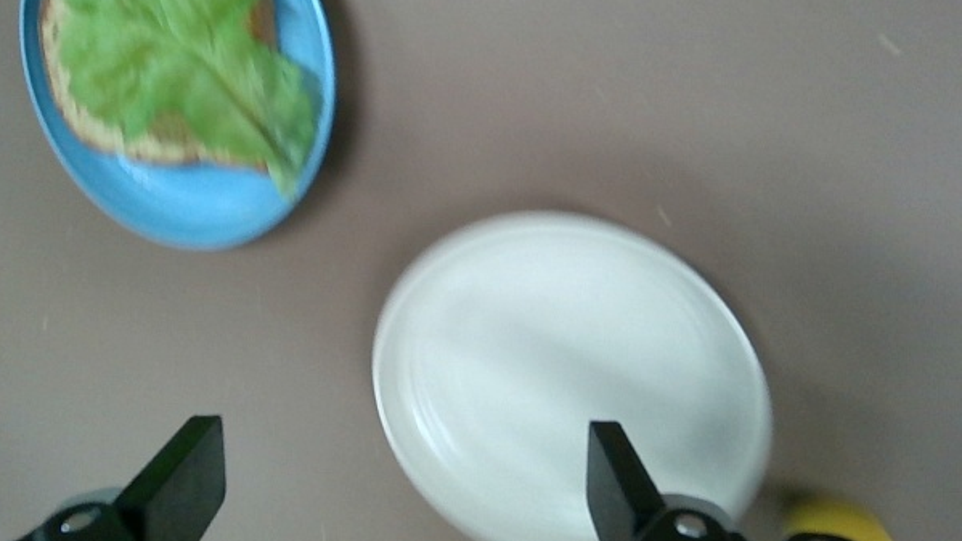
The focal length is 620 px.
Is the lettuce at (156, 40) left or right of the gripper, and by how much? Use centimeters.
Left by 13.0 centimeters
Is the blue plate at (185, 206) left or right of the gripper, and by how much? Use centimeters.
Left by 13.9 centimeters
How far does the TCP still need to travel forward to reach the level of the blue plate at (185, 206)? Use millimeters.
195 millimeters
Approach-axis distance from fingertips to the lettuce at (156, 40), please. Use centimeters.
15.1 centimeters
